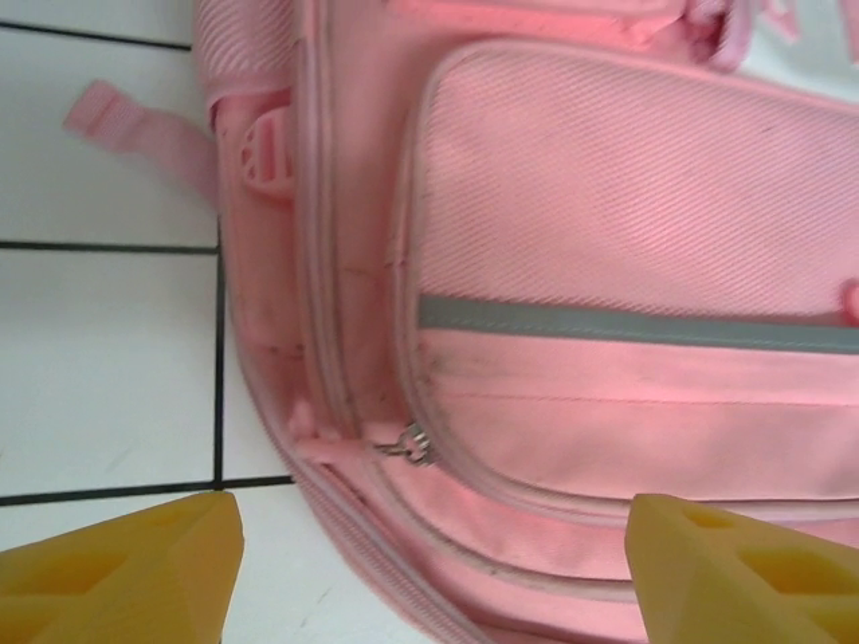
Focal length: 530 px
1. Test item: indicate whether the backpack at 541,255 is located left or right of the gripper.
Confirmed: right.
2. Give me the side offset to the pink strap at 105,117, measured from the fingertips. I need it in cm. No need to be exact.
Close to 14 cm left.
3. What is the projected distance from the fingertips to the metal zip slider along the approach direction, in cm? No need to be exact.
About 5 cm along the axis.
4. Tell me the along-axis distance from the gripper's tips to the pink strap at 105,117. I need it in cm. No need to be exact.
Around 18 cm forward.
5. Robot, how far forward along the gripper's pointing direction is the backpack from your fingertips, in cm? No need to be exact.
About 9 cm, forward only.
6. The backpack - up or down from the gripper's centerline in the wrist image?
Should be up.
